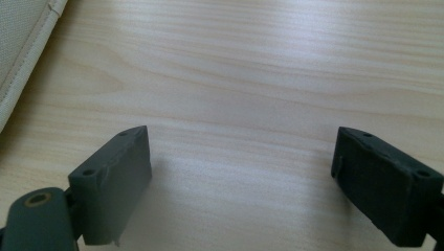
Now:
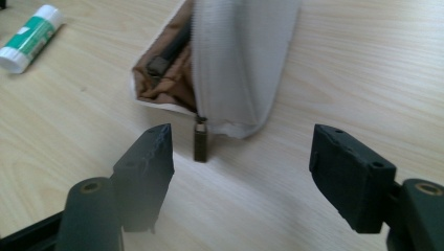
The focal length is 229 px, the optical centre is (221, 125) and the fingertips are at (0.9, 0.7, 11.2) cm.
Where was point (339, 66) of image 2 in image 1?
[139, 36]
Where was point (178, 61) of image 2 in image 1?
out of view
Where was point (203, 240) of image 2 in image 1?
out of view
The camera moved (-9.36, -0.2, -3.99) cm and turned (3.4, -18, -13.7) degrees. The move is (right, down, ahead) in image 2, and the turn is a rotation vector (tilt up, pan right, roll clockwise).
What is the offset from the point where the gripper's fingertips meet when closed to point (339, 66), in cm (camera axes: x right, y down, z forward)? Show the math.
Same point in image 1: (139, 36)
Lens distortion: small
With the camera's turn undone = (139, 36) rotated by (-3.4, 18, 13.7) degrees = (234, 47)
Parallax in x = 234 - 339 = -105 px
Pixels from centre = 234 - 221 = 13 px
Depth = (focal length * move right - pixels from centre * move ahead) / parallax = (229 * (-9.36) - 13 * (-3.99)) / (-105) = (-2143.44 - (-51.87)) / (-105) = -2091.57 / (-105) = 19.9 cm
Right of the camera ~ 10.4 cm
Down from the camera ~ -5.2 cm
From the fingertips = (right, down, depth) - fingertips = (10.4, -5.2, 19.9) - (0.9, 0.7, 11.2) = (9.5, -5.9, 8.7) cm
Is that point where the fingertips would close? no
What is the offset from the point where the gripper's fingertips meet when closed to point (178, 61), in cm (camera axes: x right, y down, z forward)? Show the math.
Same point in image 1: out of view, so can't triangulate
Depth ~ 16.5 cm
Right of the camera = (x - centre x) * depth / focal length = (178 - 221) * 16.5 / 229 = -3.1 cm
Down from the camera = (y - centre y) * depth / focal length = (61 - 125) * 16.5 / 229 = -4.6 cm
From the fingertips = (right, down, depth) - fingertips = (-3.1, -4.6, 16.5) - (0.9, 0.7, 11.2) = (-4.0, -5.3, 5.3) cm
Is that point where the fingertips would close? no
